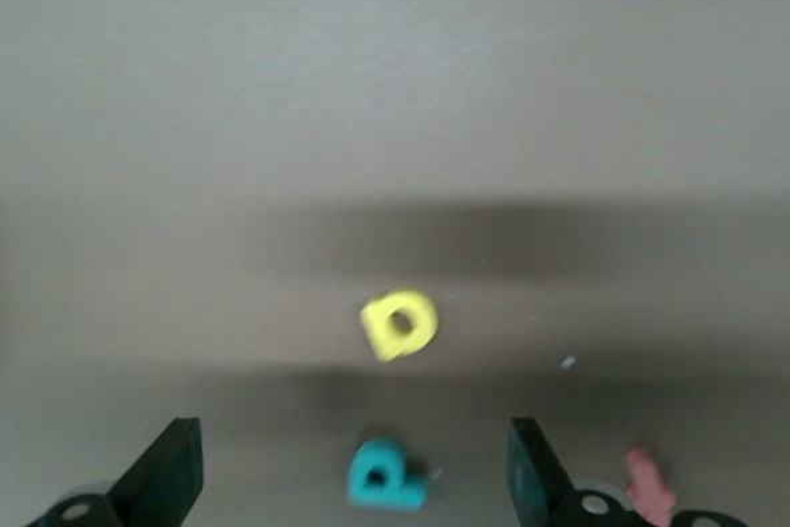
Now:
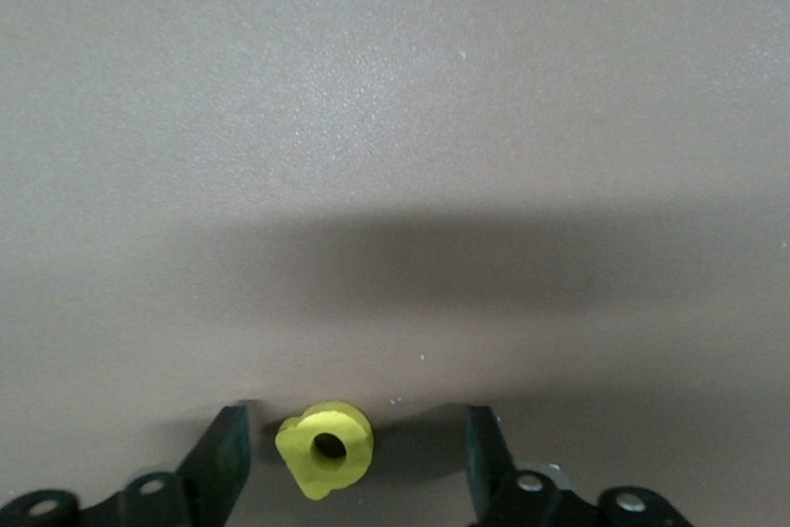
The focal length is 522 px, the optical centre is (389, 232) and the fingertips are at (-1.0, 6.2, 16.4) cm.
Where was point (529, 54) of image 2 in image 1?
[600, 39]
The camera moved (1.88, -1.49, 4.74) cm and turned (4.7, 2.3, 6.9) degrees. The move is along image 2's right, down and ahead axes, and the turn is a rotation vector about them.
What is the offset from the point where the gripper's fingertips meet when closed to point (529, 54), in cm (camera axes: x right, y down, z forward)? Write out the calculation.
Same point in image 1: (600, 39)
Lens distortion: small, but the shift is too small to rely on once the turn is undone
Estimated depth ≈ 14.5 cm
Right of the camera = (x - centre x) * depth / focal length = (529 - 389) * 14.5 / 522 = 3.9 cm
Down from the camera = (y - centre y) * depth / focal length = (54 - 232) * 14.5 / 522 = -4.9 cm
From the fingertips = (right, down, depth) - fingertips = (3.9, -4.9, 14.5) - (-1.0, 6.2, 16.4) = (4.9, -11.1, -1.9) cm
Between the fingers? no
